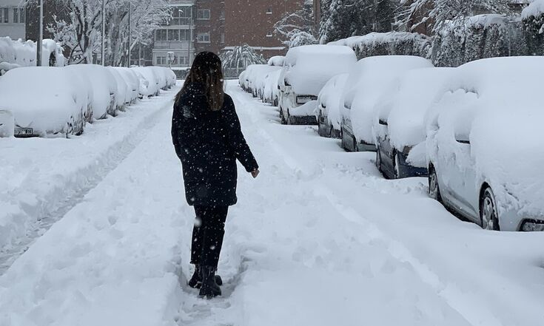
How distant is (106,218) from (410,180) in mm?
4657

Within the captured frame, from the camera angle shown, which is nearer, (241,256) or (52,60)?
(241,256)

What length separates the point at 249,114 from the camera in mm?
29236

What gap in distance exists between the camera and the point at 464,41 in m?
21.7

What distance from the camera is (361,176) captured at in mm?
12659

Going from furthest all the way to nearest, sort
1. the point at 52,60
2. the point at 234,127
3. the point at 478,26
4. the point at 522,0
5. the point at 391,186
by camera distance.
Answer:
the point at 52,60
the point at 522,0
the point at 478,26
the point at 391,186
the point at 234,127

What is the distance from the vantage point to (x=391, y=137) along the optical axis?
11.8m

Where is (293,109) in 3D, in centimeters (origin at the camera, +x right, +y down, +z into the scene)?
(63, -156, 2353)

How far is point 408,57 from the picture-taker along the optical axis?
17.1 meters

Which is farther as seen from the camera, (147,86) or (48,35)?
(48,35)

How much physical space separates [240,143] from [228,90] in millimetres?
54695

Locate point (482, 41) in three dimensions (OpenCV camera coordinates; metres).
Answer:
(5.61, -3.25, 21.39)

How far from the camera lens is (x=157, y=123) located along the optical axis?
25.0 metres

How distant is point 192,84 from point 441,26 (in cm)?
1651

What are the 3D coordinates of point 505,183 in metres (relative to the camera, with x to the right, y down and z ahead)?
(2.00, 0.18, 6.91)

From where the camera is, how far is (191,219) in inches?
355

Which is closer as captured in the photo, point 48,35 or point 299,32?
point 299,32

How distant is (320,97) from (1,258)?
46.7 feet

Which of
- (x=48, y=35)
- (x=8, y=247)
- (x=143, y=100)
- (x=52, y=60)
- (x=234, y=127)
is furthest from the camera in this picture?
(x=48, y=35)

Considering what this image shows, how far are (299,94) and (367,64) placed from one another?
6345 mm

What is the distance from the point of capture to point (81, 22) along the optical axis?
4944 cm

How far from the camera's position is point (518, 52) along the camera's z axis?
66.4ft

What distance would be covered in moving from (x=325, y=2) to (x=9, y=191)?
3646 centimetres
